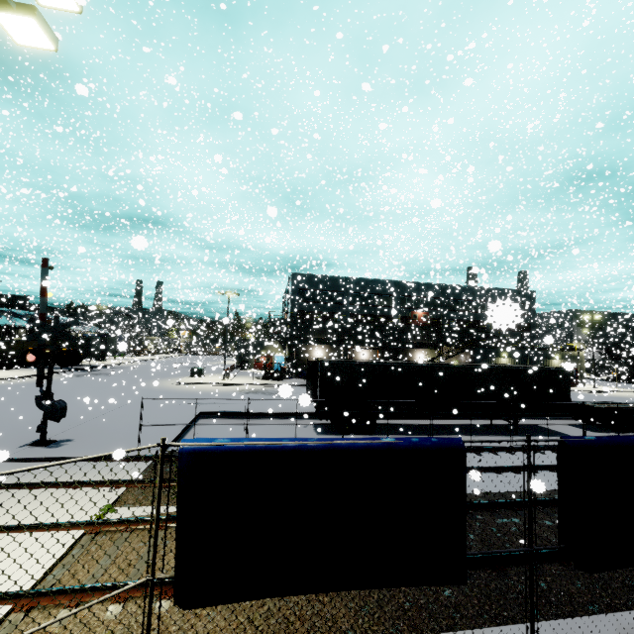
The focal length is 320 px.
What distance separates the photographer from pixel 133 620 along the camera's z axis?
16.3ft

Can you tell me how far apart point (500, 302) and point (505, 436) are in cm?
2058

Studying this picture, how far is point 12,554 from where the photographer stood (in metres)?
6.24

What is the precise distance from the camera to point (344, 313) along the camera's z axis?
47719 millimetres

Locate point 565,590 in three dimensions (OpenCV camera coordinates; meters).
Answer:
(4.63, 5.11, 5.91)

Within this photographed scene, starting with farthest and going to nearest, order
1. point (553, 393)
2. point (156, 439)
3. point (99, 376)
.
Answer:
point (99, 376), point (553, 393), point (156, 439)

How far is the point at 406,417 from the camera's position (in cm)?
2233

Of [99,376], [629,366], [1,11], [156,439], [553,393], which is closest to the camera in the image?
[1,11]

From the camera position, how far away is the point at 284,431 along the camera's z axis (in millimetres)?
17547

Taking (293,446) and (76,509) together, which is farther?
(76,509)

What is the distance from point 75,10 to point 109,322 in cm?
8818

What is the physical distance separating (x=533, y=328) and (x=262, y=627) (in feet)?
198

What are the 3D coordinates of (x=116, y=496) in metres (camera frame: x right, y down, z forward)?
(-5.48, 4.91, 8.66)

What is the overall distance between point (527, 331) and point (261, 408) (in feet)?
164

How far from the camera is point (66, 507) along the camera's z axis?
8016 mm

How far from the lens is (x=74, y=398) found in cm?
2333

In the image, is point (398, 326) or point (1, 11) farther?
point (398, 326)

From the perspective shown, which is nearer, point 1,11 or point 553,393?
point 1,11

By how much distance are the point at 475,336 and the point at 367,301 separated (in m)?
18.7

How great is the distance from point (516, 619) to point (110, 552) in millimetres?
7706

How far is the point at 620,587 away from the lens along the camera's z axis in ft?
19.9

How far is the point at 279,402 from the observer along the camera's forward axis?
24953 mm

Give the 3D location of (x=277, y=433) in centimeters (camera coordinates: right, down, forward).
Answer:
(-211, 628, 1709)
